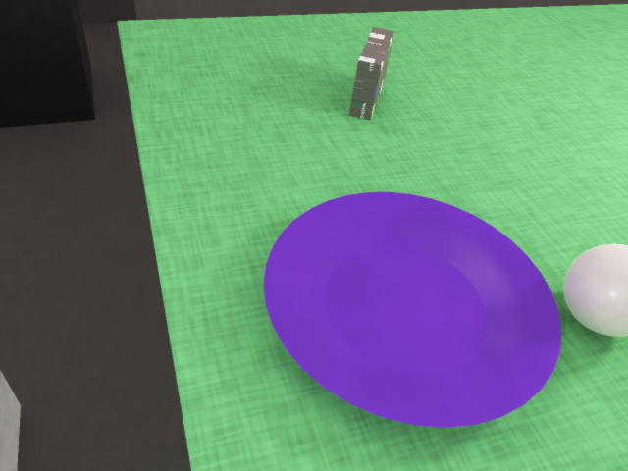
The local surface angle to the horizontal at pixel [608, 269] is 37 deg.
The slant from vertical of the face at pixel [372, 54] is 90 deg.
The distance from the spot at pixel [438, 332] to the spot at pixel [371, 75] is 11.4 in.
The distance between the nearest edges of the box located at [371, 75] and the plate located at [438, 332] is 5.9 in.
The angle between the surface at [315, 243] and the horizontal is 26 deg.
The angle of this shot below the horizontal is 44 deg.
